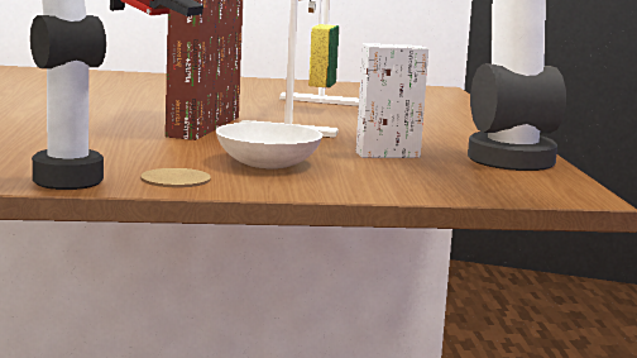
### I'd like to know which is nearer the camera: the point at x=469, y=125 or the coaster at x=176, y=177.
The closer one is the coaster at x=176, y=177.

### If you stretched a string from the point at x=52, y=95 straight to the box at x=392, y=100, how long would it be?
That's roughly 49 cm.

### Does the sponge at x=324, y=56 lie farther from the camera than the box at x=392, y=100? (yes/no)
Yes

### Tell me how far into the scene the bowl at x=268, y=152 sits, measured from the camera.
129 cm from the camera.

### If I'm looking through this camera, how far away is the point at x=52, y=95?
Around 116 cm.

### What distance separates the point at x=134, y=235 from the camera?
Roughly 224 cm.

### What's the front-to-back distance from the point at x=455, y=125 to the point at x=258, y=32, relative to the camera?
Estimated 42 cm.

